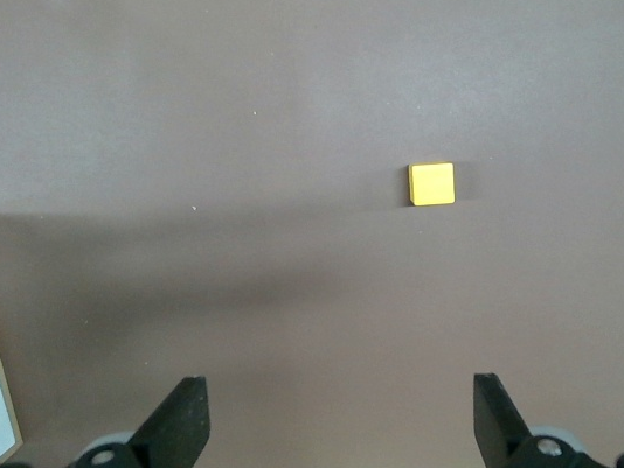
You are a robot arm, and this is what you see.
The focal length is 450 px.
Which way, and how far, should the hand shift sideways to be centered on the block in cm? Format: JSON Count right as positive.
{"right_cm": 9.1}
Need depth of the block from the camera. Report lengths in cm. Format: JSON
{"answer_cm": 55.7}
